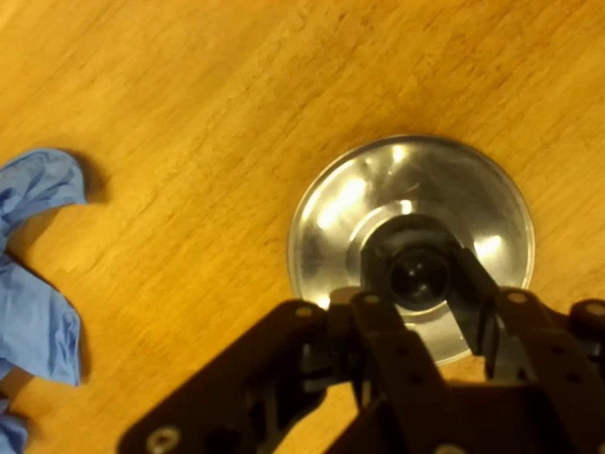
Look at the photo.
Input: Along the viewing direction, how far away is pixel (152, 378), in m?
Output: Estimated at 0.219 m.
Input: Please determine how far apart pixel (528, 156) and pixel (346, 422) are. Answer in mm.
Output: roughly 140 mm
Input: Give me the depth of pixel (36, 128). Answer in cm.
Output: Depth: 19.9 cm.
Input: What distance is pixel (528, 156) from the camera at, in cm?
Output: The depth is 17.2 cm.
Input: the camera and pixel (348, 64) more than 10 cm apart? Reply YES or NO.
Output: YES
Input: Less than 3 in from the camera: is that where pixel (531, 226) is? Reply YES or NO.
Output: NO
